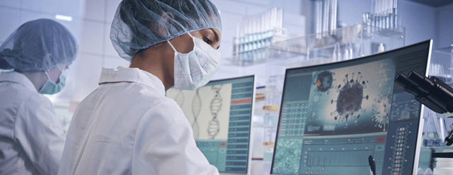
Q: How far does the white face mask at (195,65) sit from the lab coat collar at (132,77)?
A: About 211 mm apart.
Q: i need the depth for the blue face mask at (52,85)
A: About 1914 mm from the camera.
Q: Need depth of the white face mask at (195,65) from the camera.
A: Somewhere near 1181 mm.
Q: The spot at (173,23) or the spot at (308,127), farther from camera?
A: It's the spot at (308,127).
Q: Camera distance of the lab coat collar at (132,77)?
A: About 1004 mm.
Q: What's the depth of the spot at (187,1) in this frame?
A: Roughly 1142 mm.
Q: Estimate the distance from the camera to the spot at (124,78).
A: Around 1006 mm.
Q: How far are the spot at (173,23) and the blue face mask at (52,85) from each other?
A: Roughly 963 mm in a straight line.
